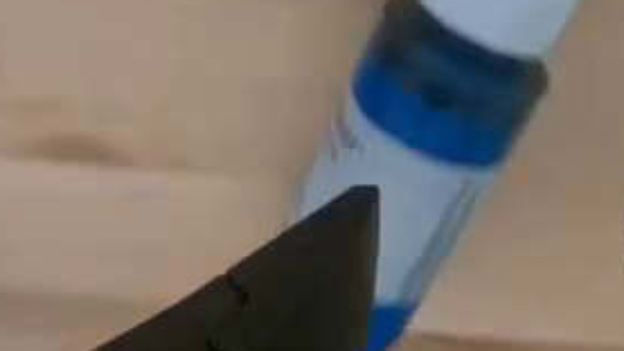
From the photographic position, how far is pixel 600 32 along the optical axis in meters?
0.146

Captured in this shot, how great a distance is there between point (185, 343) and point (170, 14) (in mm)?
111

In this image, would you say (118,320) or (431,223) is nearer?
(431,223)

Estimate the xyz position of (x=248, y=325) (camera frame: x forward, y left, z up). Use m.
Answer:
(0.069, 0.005, -0.013)

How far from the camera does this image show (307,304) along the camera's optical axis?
0.073 meters

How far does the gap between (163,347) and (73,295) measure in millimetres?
166

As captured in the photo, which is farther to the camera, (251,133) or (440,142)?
(251,133)

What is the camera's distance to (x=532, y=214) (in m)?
0.176

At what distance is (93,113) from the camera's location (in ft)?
0.605

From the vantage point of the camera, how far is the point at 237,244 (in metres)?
0.200

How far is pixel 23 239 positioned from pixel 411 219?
0.386 feet

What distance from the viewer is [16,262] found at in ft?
0.716

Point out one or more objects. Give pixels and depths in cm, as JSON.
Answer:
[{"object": "blue bottle", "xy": [456, 97], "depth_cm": 12.6}]

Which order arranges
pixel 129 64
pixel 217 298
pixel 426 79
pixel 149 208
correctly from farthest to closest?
pixel 149 208 > pixel 129 64 > pixel 426 79 > pixel 217 298

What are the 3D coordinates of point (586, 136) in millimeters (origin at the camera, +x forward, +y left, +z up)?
(161, -63, 9)

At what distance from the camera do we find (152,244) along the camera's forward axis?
206mm

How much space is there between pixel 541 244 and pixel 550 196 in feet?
0.050

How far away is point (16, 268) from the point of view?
0.220 meters
